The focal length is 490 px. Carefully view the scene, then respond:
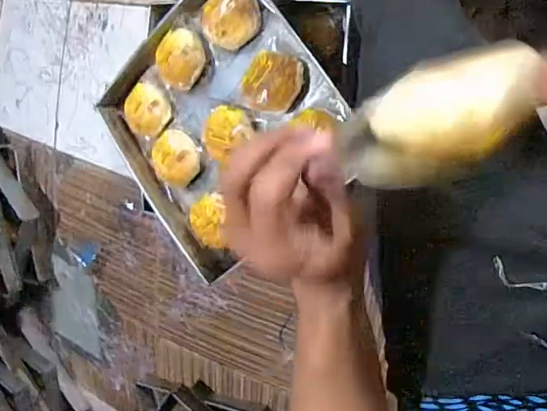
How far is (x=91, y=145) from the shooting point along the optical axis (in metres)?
1.250

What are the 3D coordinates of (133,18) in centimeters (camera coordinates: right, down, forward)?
(-36.2, -43.4, 109.6)

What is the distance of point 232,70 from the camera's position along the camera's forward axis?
32.57 inches

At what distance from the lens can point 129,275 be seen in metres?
1.296

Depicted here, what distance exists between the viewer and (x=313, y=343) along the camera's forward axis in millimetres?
338

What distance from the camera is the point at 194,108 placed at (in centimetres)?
87.2

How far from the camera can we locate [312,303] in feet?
1.084

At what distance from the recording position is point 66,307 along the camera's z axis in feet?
4.935

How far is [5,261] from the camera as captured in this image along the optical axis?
1261mm

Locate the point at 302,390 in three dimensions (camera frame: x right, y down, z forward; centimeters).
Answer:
(1.6, 14.0, 35.5)

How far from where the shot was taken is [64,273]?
1.449 meters
